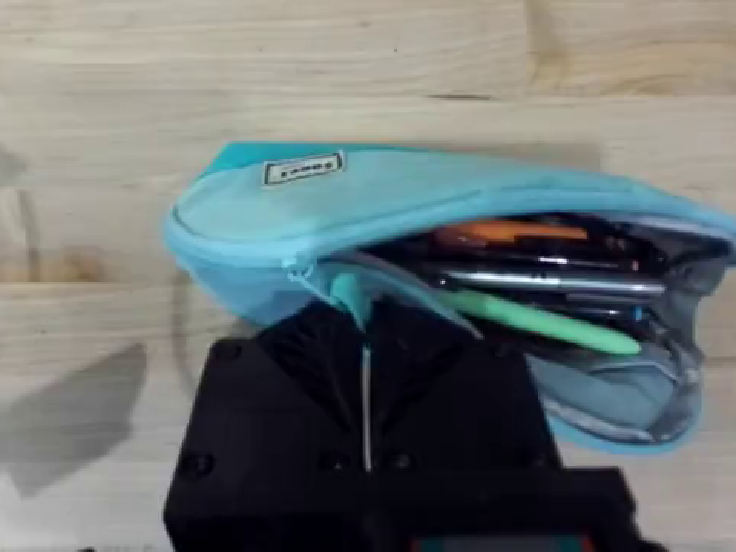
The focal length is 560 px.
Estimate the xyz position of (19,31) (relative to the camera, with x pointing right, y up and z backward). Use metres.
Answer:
(-0.165, 0.116, -0.261)

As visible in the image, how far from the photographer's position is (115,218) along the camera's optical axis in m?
0.27

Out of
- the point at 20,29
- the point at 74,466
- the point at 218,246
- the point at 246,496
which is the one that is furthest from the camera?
the point at 74,466

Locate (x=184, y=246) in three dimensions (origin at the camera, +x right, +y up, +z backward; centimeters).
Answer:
(-6.9, 1.1, -21.0)

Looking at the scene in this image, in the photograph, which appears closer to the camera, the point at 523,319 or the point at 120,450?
the point at 523,319

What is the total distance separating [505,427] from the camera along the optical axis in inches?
4.84

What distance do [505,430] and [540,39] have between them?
0.22 m

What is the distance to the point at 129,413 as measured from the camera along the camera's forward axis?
0.28 metres

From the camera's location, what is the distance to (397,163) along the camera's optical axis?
21.9cm

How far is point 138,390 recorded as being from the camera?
28.0 centimetres

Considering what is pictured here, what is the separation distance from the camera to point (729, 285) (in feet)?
0.94

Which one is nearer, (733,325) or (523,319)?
(523,319)

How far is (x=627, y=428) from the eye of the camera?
21.9 cm

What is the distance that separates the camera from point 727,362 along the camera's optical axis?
291 millimetres

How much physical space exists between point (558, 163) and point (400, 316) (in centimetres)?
15.4

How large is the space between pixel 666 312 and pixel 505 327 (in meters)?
0.07

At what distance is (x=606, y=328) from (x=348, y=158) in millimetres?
129

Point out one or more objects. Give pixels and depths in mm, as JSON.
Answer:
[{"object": "small white label", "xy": [302, 167], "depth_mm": 229}]
